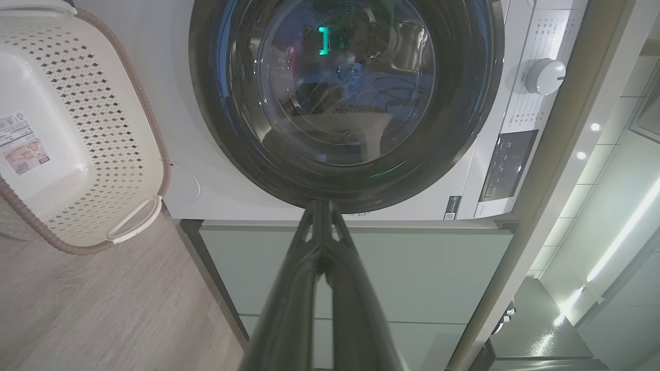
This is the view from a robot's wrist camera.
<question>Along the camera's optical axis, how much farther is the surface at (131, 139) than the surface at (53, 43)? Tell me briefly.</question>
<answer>by 11.4 cm</answer>
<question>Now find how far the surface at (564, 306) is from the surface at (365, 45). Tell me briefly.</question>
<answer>About 211.2 cm apart.</answer>
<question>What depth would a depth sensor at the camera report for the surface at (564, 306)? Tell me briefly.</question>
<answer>Looks like 153.6 cm.</answer>
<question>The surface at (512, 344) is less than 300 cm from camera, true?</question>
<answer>Yep</answer>
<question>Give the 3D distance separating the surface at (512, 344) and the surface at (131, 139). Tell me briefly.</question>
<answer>Estimated: 185.1 cm.</answer>
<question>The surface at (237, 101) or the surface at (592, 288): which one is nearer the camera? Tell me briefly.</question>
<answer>I'd say the surface at (237, 101).</answer>
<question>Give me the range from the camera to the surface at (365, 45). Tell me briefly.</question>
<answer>The depth is 40.8 cm.</answer>
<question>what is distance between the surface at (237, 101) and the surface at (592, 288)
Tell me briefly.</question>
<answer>I'd say 202.8 cm.</answer>
